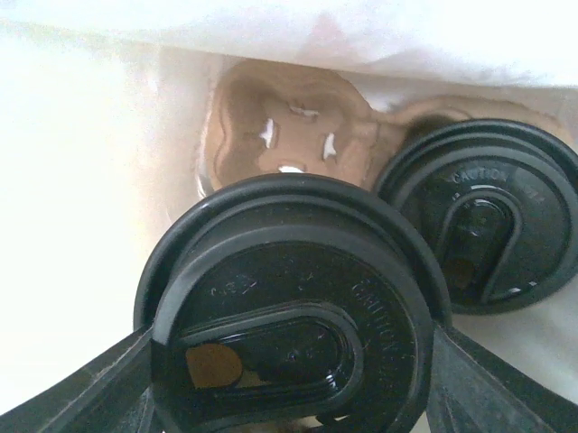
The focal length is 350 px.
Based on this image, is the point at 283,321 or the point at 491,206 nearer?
the point at 283,321

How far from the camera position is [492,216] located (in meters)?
0.169

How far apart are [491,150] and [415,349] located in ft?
0.369

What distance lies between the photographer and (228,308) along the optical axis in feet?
0.294

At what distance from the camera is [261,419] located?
3.56 inches

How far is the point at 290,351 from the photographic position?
0.092 m

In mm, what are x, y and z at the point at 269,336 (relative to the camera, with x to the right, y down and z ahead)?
(-4, 31, 91)

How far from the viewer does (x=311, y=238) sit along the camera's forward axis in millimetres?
83

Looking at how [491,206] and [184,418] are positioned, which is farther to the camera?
[491,206]

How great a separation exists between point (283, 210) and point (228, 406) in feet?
0.176

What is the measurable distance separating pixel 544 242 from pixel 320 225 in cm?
14.4

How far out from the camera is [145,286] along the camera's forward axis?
0.328 ft

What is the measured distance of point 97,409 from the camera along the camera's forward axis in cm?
6.7

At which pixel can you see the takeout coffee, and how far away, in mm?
(293, 308), 87 mm

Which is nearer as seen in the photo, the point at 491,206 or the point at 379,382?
the point at 379,382

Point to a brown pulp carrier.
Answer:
(289, 126)

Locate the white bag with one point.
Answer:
[73,180]

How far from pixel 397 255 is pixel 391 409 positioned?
0.041 m

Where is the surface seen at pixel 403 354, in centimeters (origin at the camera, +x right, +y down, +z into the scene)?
(3.0, 3.4, 8.9)

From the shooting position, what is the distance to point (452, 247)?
176mm
